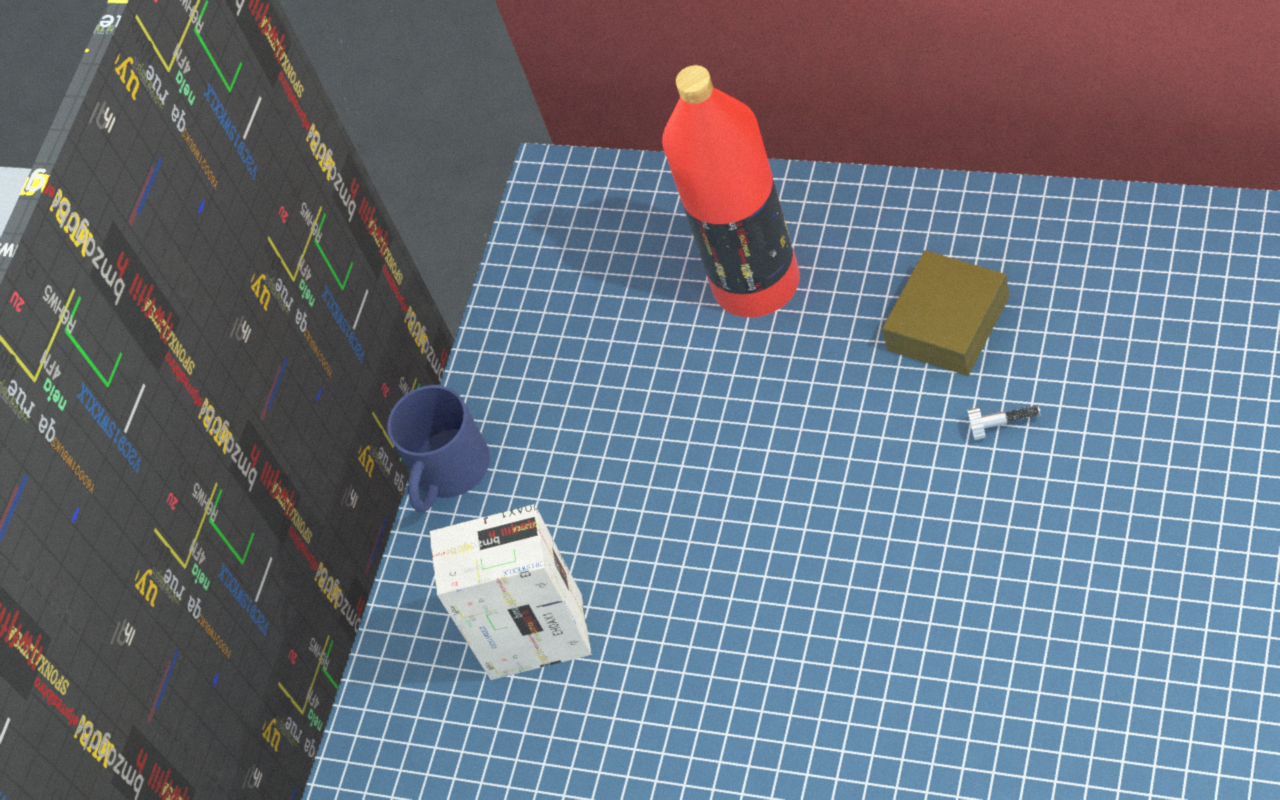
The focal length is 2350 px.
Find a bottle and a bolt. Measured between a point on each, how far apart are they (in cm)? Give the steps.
Bottle: at (730, 198), depth ≈ 213.8 cm
Bolt: at (997, 419), depth ≈ 215.2 cm
Offset in the image plane ≈ 31.7 cm
Depth offset = 215.2 - 213.8 = 1.4 cm
Total distance = √(offset in the image plane² + depth offset²) = √(31.7² + 1.4²) = 31.7 cm
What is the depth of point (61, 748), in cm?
212.8
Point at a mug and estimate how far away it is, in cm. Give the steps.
Position in the image: (437, 444)
Edges: (410, 392), (458, 495)
Size in the image = √((458 - 410)² + (495 - 392)²) = 114 px
Physical size ≈ 10.9 cm
Distance from the camera = focal length × physical size / size in the image = 2350 × 10.9 / 114 = 224.7 cm
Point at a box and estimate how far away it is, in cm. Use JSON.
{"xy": [510, 592], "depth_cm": 202.2}
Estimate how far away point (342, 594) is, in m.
2.666
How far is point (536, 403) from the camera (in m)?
2.298
